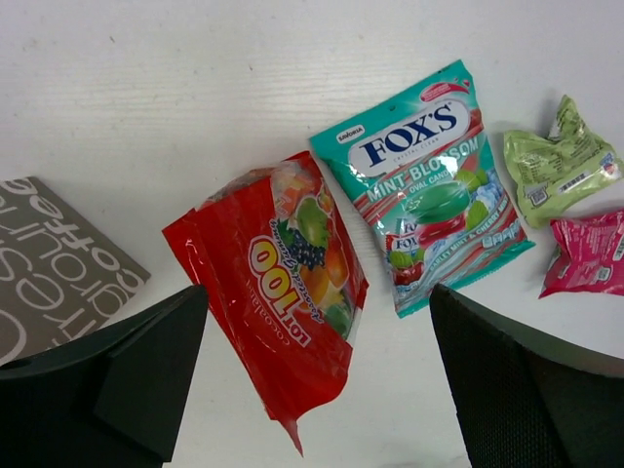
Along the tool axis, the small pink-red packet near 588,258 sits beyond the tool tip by 12.1 cm.
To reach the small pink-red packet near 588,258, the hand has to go right.
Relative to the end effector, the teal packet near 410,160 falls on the right.
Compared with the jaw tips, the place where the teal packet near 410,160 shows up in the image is higher.
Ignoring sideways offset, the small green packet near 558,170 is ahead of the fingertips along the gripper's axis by 16.7 cm.
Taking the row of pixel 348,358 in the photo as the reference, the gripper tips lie above it.
